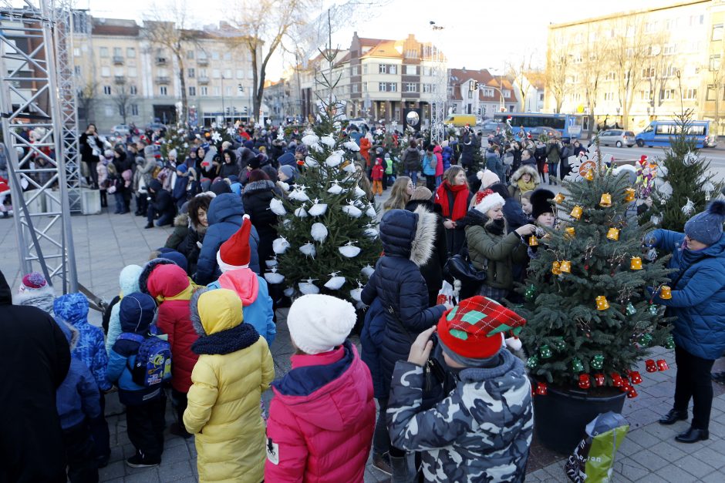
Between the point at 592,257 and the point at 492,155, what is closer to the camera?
the point at 592,257

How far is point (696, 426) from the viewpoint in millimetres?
3904

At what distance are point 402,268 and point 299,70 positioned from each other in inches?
972

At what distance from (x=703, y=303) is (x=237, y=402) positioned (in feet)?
11.0

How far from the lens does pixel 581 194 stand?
358cm

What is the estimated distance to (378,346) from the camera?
11.7ft

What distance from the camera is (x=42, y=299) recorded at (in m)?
3.42

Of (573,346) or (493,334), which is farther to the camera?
(573,346)

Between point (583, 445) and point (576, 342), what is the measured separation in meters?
0.67

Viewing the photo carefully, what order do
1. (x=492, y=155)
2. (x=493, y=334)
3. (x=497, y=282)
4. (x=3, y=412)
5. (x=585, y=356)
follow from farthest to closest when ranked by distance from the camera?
(x=492, y=155)
(x=497, y=282)
(x=585, y=356)
(x=3, y=412)
(x=493, y=334)

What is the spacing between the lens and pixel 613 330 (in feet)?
11.5

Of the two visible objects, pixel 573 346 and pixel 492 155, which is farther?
pixel 492 155

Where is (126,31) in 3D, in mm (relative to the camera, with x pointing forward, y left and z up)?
(72500, 33770, 30177)

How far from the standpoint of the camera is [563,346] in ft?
11.2

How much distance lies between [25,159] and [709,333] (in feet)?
24.1

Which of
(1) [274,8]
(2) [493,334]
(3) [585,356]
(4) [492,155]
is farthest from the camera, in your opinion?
(1) [274,8]

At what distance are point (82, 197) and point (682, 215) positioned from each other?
14.4 metres

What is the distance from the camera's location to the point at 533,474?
354cm

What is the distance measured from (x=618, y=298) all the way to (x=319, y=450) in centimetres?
234

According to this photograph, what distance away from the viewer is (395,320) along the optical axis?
3.30 m

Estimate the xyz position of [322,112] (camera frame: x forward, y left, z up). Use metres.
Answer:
(6.38, 0.51, 1.63)

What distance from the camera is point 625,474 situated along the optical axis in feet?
11.7

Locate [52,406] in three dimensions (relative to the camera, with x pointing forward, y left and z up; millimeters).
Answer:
(2570, 1573, -839)
